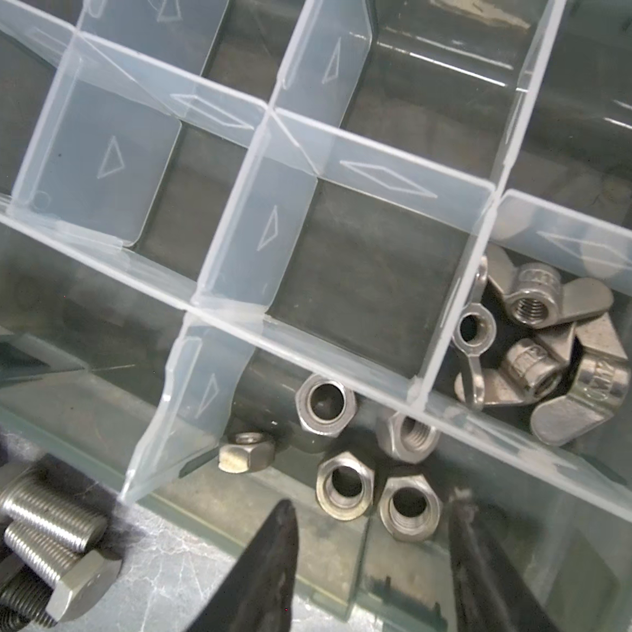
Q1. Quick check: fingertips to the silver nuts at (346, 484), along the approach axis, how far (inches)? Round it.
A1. Along the gripper's pointing direction, the silver nuts at (346, 484) lies ahead of the fingertips by 2 in.

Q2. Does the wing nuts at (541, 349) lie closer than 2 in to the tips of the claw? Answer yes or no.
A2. No

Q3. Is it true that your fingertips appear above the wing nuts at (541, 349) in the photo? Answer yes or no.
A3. No.

